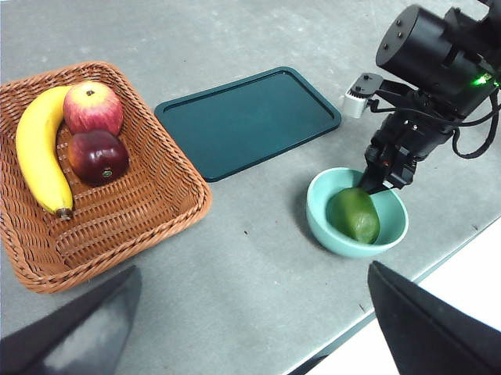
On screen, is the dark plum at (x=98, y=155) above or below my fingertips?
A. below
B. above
B. above
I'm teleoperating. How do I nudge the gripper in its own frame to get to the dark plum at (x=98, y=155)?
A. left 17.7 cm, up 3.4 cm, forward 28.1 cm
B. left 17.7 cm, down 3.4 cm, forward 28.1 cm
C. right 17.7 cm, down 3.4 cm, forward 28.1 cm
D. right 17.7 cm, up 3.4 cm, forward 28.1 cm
B. left 17.7 cm, down 3.4 cm, forward 28.1 cm
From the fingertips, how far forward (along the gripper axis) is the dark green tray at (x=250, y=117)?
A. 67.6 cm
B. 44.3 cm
B. 44.3 cm
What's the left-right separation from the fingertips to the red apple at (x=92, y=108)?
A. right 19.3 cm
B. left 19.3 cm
B. left 19.3 cm
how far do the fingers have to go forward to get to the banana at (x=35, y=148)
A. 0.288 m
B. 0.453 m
A. 0.288 m
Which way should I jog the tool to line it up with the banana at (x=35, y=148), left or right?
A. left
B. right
A. left
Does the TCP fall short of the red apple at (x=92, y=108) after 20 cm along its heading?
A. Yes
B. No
A. Yes
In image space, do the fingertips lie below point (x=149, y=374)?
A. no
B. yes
A. no
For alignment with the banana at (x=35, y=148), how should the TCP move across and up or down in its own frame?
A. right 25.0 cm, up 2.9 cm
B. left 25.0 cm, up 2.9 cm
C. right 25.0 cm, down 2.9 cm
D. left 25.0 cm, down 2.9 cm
D. left 25.0 cm, down 2.9 cm
